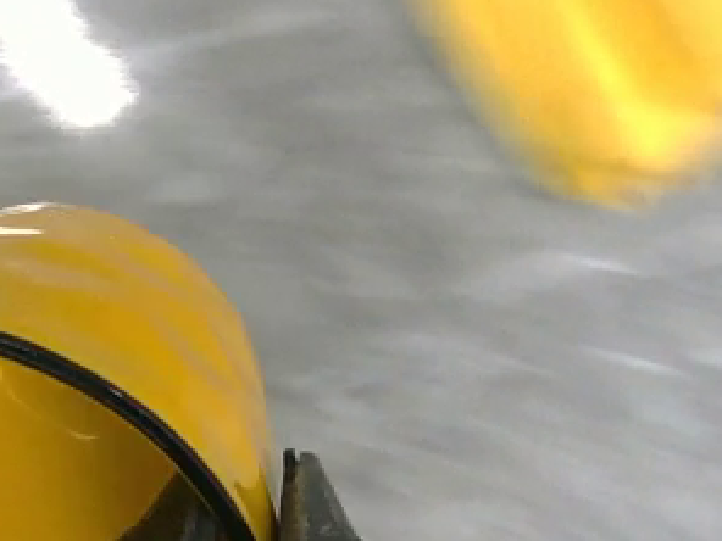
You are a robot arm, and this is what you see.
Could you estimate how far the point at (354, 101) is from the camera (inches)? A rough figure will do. Approximately 11 in
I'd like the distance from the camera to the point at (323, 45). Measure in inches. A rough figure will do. Approximately 10 in
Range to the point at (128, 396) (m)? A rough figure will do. Approximately 0.11 m
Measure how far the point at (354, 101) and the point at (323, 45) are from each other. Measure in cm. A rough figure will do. Approximately 2 cm
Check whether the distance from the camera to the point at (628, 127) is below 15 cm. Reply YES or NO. NO
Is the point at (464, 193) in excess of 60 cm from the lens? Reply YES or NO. NO
